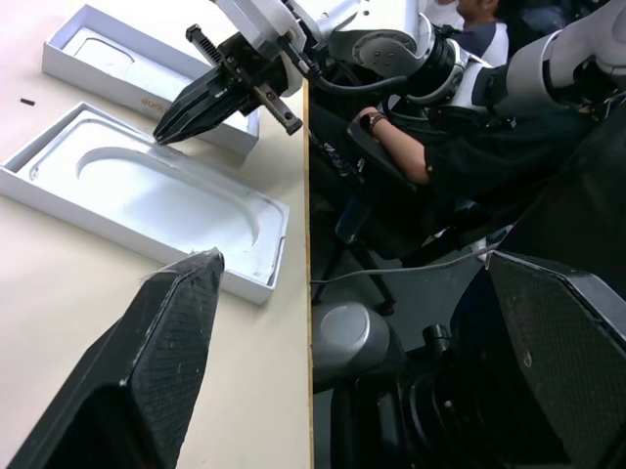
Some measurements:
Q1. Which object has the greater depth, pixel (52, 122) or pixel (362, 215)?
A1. pixel (362, 215)

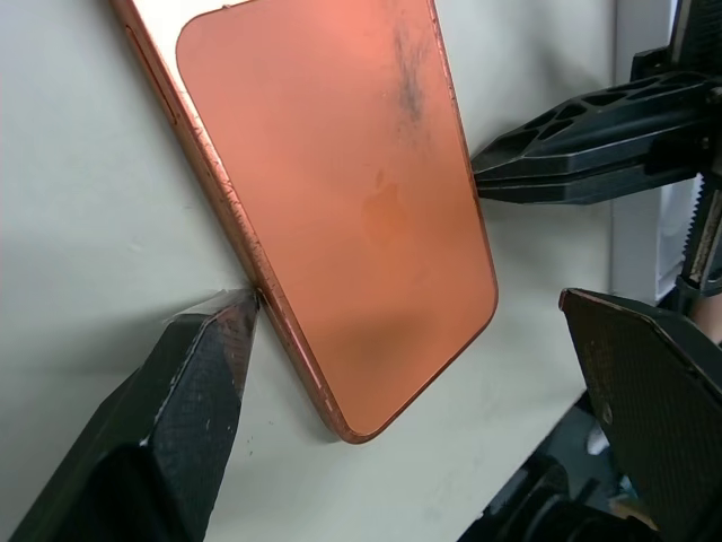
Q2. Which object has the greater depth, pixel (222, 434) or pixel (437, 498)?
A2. pixel (437, 498)

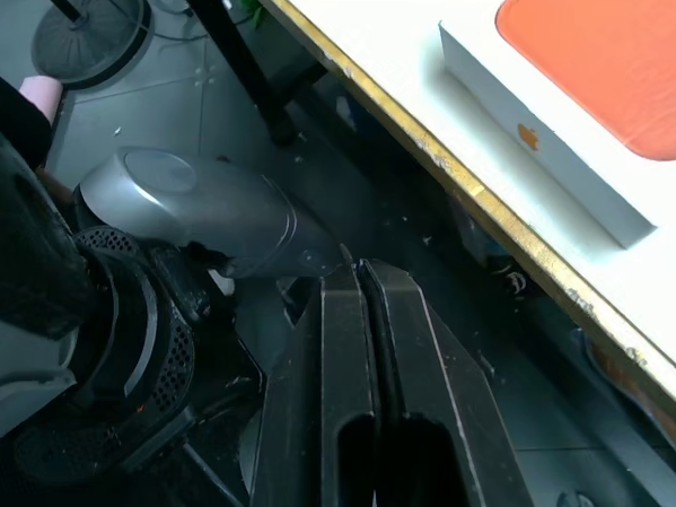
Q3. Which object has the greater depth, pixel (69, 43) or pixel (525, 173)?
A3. pixel (69, 43)

